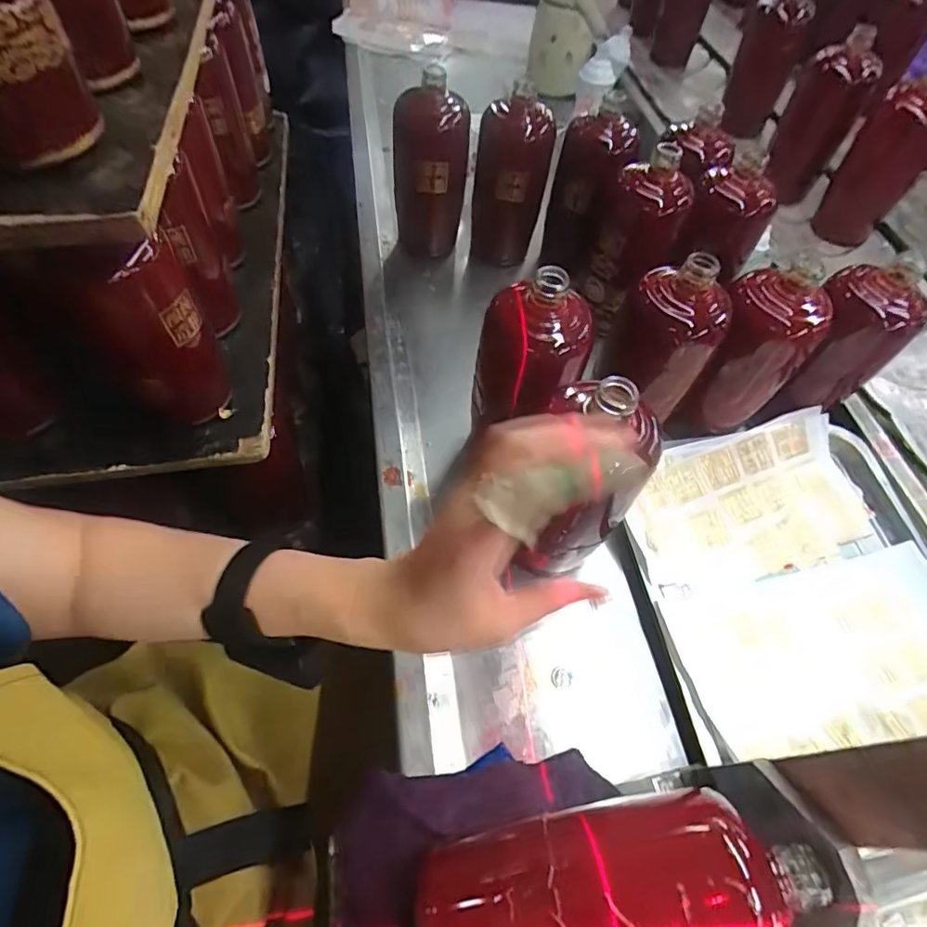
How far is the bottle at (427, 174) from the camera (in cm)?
61.9
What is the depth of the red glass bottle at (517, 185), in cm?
62.2
